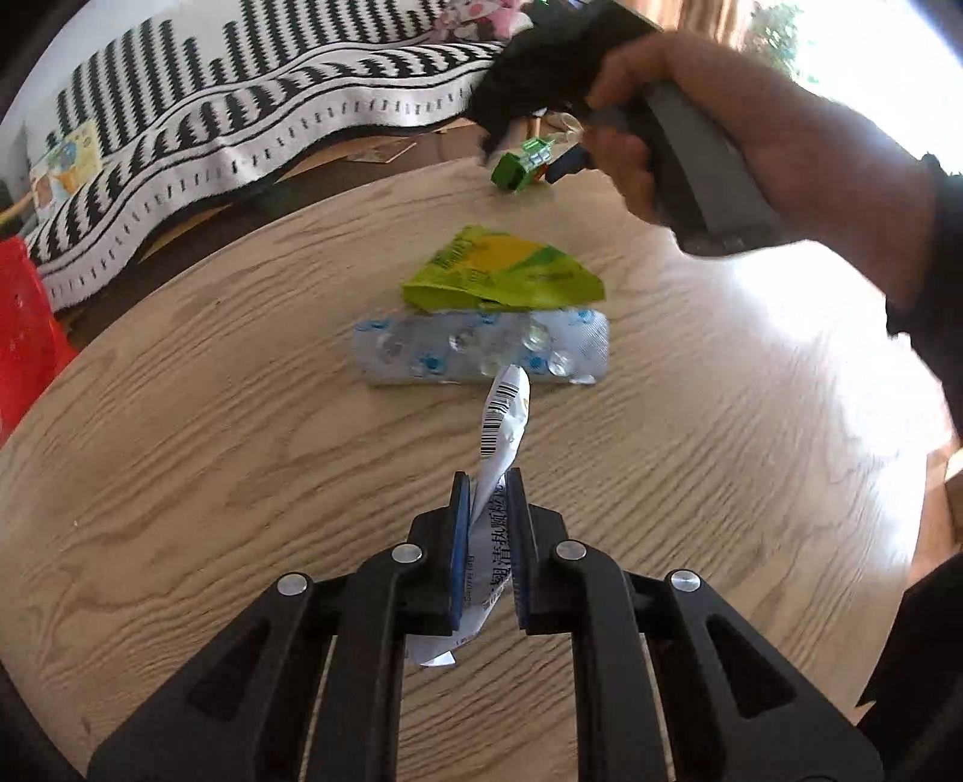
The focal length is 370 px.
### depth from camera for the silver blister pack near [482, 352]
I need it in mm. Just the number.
149

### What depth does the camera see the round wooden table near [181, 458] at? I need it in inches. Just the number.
5.5

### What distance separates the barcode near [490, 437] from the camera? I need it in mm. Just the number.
118

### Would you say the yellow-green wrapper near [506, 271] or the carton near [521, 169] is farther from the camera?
carton

